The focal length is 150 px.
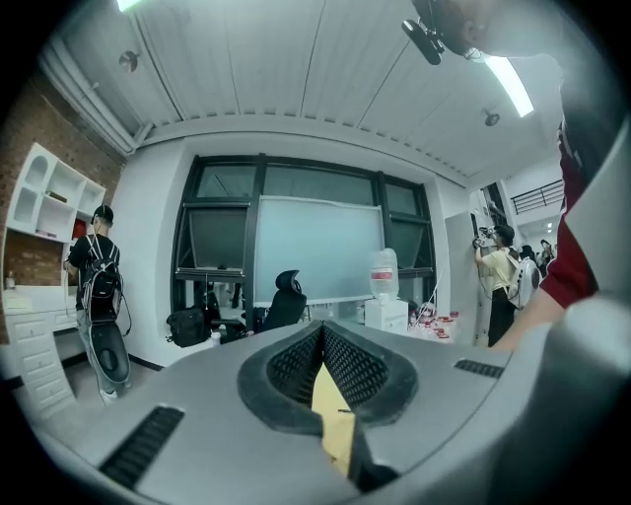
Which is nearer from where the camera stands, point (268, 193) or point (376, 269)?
point (376, 269)

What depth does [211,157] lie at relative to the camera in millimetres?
1546

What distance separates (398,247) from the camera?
2099mm

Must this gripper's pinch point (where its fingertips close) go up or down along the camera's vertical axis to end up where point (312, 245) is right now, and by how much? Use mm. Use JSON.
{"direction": "up", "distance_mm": 98}

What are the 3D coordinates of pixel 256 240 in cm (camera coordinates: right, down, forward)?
(-67.4, -9.8, 158.7)

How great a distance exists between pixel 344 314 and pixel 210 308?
1.572 metres

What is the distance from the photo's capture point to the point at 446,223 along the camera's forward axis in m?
1.799

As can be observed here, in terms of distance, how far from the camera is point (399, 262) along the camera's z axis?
2135mm

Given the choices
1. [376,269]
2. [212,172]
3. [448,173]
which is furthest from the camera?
[448,173]

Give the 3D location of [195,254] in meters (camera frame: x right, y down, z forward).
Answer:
(-1.464, 0.073, 1.500)

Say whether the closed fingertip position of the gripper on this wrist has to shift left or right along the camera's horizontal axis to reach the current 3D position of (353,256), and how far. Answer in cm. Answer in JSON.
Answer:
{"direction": "right", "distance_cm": 44.0}

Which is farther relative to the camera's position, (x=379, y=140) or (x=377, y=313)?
(x=379, y=140)

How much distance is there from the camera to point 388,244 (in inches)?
73.36

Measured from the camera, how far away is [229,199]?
150.3 cm

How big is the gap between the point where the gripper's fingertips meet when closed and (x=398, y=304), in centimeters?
132.6

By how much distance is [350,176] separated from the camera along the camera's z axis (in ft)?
6.778

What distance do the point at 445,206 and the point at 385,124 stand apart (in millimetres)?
1534

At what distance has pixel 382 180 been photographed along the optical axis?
1986 mm

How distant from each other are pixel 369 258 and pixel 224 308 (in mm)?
1828

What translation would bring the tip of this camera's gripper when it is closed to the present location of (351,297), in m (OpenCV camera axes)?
(0.403, 0.532, 1.611)

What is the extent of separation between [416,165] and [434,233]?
1.100 metres

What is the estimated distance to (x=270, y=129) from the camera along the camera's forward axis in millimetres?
1384

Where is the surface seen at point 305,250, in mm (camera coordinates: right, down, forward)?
(-140, 12, 1693)

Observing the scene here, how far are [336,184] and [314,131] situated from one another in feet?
2.530

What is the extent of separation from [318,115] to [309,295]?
2109 millimetres

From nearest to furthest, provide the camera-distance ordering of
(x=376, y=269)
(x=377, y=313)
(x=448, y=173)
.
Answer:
(x=377, y=313) → (x=376, y=269) → (x=448, y=173)

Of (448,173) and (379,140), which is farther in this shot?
(448,173)
